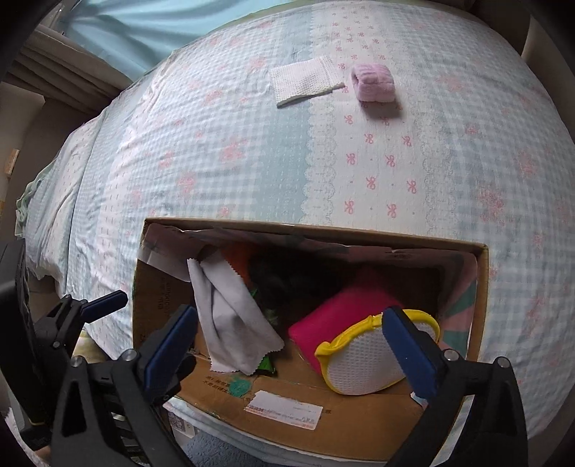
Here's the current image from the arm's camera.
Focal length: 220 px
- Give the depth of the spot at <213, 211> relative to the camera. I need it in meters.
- about 0.299 m
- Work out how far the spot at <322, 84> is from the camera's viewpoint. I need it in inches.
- about 10.3 in
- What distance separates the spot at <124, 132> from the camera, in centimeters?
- about 48.8 cm
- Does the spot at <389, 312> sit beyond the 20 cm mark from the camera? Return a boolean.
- false
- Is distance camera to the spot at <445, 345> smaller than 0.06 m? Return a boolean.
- false
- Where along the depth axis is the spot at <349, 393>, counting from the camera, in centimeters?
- about 16.5 cm
